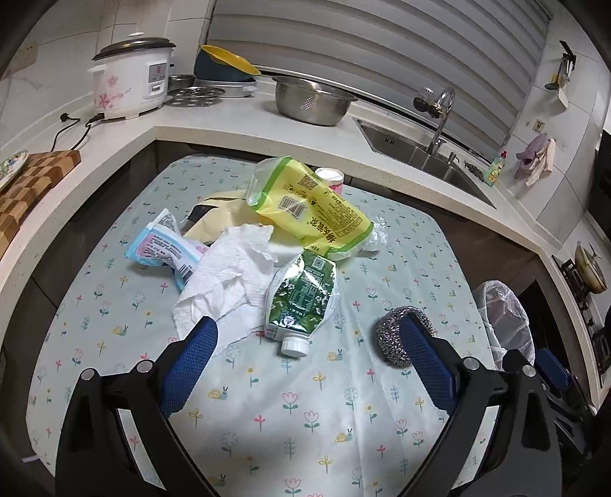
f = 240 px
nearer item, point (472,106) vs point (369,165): Point (369,165)
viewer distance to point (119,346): 18.2 cm
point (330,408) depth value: 20.4 cm
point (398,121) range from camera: 91.5 cm
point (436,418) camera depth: 20.6 cm
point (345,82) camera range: 84.6 cm
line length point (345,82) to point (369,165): 64.7 cm
